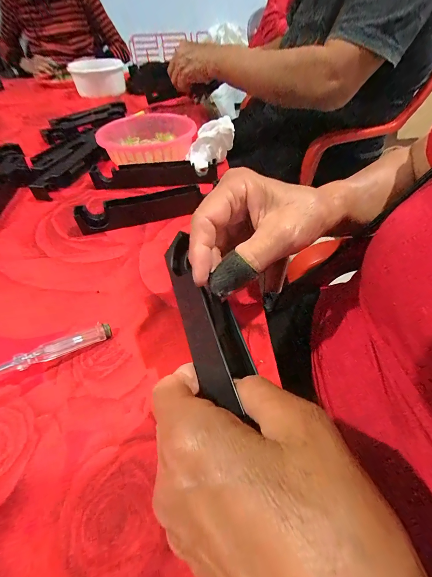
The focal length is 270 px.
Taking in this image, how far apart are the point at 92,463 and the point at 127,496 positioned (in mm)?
32

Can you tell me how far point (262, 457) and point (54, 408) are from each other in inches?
6.89

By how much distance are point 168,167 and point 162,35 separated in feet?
6.43

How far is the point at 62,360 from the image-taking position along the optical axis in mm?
229

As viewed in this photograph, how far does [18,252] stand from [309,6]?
701 millimetres

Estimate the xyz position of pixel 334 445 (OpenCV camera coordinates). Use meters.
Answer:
(0.042, 0.055, 0.096)

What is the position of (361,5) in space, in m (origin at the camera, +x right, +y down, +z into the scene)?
(0.218, -0.423, 0.407)

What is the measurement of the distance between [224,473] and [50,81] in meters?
1.20

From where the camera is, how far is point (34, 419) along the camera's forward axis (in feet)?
0.65

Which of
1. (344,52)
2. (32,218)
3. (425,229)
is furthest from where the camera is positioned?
(344,52)

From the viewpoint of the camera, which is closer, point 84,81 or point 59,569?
point 59,569

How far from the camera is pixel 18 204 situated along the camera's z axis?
39.7 cm

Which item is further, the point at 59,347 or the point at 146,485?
the point at 59,347

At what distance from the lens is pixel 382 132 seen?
23.80 inches

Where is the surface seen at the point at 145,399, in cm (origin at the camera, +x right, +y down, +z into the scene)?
(-5.3, 8.3, 20.3)

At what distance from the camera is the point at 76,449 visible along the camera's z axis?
0.596ft

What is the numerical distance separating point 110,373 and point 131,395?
0.03 metres

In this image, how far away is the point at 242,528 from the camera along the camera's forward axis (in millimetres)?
84

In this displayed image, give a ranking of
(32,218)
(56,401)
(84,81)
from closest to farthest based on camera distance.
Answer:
(56,401) → (32,218) → (84,81)

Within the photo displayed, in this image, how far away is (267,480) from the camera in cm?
8.8

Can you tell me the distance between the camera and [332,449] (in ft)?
0.31

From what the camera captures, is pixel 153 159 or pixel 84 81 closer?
pixel 153 159

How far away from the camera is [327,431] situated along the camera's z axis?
10.1 centimetres
